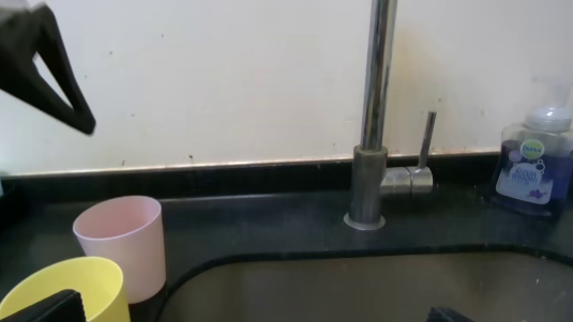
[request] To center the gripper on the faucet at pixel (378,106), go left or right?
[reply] Right.
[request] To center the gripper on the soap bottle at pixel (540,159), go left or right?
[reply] Right.
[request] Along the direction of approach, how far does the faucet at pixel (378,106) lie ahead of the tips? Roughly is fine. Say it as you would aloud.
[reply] Thirty centimetres.
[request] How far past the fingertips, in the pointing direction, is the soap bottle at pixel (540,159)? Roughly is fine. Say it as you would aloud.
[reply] Twenty-eight centimetres.
